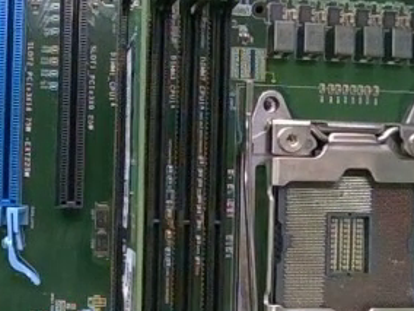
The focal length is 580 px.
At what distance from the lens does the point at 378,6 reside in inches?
8.51

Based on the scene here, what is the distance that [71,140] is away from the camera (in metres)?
0.185

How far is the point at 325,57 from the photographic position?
21.0cm

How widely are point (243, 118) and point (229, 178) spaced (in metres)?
0.021

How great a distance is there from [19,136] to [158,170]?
0.153ft

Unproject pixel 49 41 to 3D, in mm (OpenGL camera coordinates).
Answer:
(-52, 38, -188)

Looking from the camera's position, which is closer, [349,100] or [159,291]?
[159,291]

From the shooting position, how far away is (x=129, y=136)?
0.185 meters

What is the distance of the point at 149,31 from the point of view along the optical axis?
7.62 inches

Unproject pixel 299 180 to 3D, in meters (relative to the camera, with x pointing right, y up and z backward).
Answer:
(0.030, -0.009, -0.198)

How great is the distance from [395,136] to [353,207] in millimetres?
29

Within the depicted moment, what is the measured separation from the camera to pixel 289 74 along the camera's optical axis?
0.207m

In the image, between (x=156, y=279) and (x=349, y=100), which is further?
(x=349, y=100)

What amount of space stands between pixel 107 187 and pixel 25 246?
0.033 meters

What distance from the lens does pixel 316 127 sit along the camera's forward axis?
20.4 cm

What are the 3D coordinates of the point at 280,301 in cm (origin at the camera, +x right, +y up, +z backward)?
(2.5, -5.0, -19.8)

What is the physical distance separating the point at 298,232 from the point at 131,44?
8.4cm

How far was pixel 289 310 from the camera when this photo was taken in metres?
0.196

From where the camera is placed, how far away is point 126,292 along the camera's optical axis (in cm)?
17.7

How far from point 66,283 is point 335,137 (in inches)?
4.08
